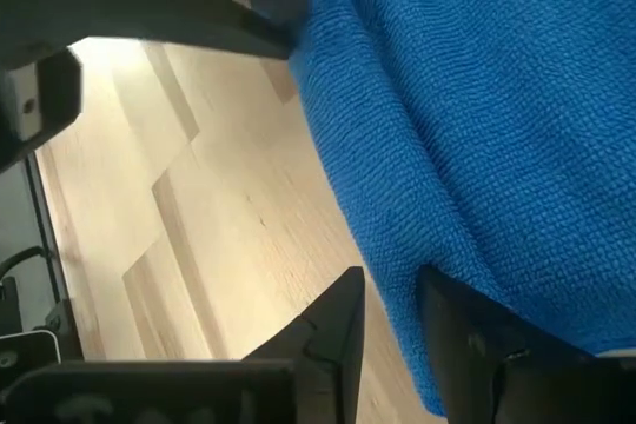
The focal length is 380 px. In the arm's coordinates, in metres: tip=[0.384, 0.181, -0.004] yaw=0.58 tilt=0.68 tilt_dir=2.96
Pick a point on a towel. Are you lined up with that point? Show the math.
Towel: pixel (391, 302)
Spot straight below the gripper: (390, 277)
Gap right in the image: about 0.001 m
Gap up in the image: about -0.006 m
Image right, in the arm's axes = (cos(yaw), sin(yaw)) = (cos(0.58), sin(0.58)) = (0.836, 0.548)
Image up, in the arm's axes = (-sin(yaw), cos(yaw)) = (-0.548, 0.836)
Move = gap right * image right + gap up * image up = 0.001 * (0.836, 0.548) + (-0.006) * (-0.548, 0.836) = (0.004, -0.004) m
New position = tip + move = (0.384, 0.181) + (0.004, -0.004) = (0.388, 0.177) m
Distance to move = sqrt(0.004^2 + (-0.004)^2) = 0.006 m
Lined up (within 0.02 m)? 0.006 < 0.02, so yes
